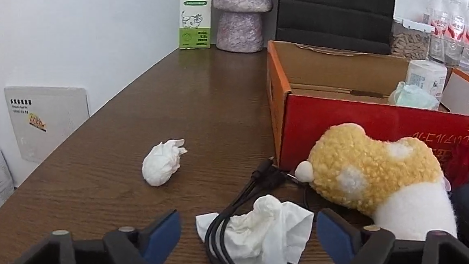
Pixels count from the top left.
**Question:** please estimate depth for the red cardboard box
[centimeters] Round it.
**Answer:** 44 cm

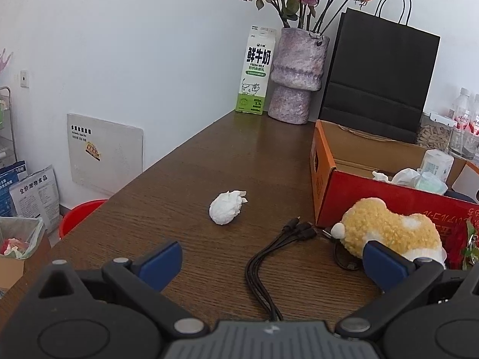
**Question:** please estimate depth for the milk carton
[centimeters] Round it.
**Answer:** 66 cm

